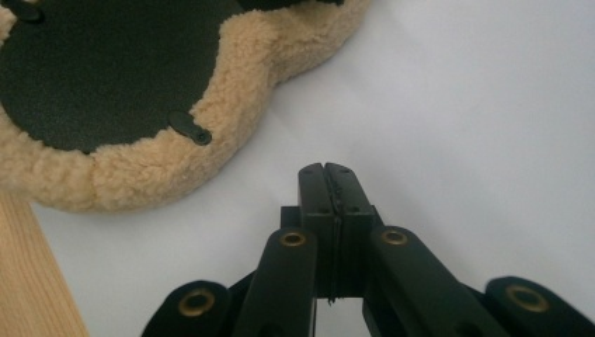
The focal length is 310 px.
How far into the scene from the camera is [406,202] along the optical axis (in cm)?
14.0

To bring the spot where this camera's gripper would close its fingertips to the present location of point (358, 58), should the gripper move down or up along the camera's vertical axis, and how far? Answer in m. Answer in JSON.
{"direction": "up", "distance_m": 0.065}

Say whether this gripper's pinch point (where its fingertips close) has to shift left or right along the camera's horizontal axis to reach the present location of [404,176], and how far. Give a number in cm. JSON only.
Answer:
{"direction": "right", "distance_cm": 4.2}

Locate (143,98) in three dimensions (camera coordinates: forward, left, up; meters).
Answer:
(0.110, 0.055, 0.025)

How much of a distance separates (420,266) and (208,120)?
0.087 m

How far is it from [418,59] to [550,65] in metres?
0.075

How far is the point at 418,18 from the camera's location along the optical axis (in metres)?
0.173

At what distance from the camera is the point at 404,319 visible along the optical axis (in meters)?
0.053

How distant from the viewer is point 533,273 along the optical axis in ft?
0.438

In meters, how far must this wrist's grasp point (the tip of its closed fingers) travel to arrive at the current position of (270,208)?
0.034

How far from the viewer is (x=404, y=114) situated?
0.154 metres

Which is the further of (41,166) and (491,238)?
(491,238)

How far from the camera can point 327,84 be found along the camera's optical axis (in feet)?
0.516

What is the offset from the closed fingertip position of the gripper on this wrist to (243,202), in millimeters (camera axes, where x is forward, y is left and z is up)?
(25, 33, -9)

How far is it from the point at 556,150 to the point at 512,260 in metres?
0.063

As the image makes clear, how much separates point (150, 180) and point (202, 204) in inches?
0.99

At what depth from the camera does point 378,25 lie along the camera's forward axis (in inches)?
6.70

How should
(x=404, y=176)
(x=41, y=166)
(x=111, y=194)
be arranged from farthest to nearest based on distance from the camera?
(x=404, y=176) → (x=111, y=194) → (x=41, y=166)

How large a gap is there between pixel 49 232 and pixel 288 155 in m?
0.118

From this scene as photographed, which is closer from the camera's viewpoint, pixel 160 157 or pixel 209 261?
pixel 160 157

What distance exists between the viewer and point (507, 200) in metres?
0.143

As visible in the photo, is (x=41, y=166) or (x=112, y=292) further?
(x=112, y=292)

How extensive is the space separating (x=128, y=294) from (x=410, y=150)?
14.3 cm

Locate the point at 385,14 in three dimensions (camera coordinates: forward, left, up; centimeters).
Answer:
(17.3, -5.0, 8.7)

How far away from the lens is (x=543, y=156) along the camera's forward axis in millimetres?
151

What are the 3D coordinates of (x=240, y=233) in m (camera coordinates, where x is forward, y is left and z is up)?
(0.133, 0.025, -0.029)

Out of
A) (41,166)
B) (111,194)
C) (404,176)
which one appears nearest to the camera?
(41,166)
